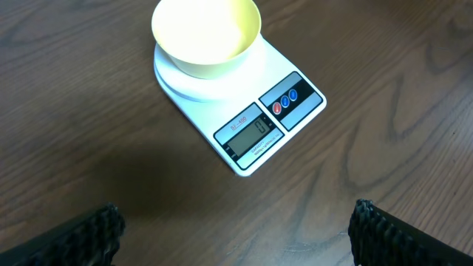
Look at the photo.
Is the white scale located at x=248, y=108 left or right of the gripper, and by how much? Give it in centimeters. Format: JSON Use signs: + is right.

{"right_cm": 1.2}

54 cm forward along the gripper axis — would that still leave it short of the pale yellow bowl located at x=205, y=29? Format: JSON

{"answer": false}

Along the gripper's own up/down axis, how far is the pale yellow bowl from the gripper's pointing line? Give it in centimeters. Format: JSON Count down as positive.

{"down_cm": -5.7}

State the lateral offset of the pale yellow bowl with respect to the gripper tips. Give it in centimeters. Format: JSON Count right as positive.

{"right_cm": -4.1}

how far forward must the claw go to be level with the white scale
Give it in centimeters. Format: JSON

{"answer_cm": 20.4}

